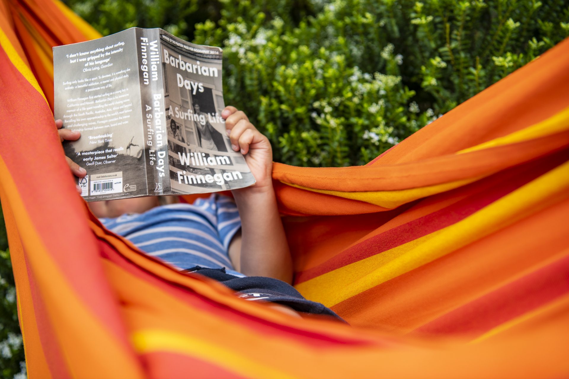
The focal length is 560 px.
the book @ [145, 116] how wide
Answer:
29.1cm
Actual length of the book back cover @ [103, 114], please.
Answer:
19.5cm
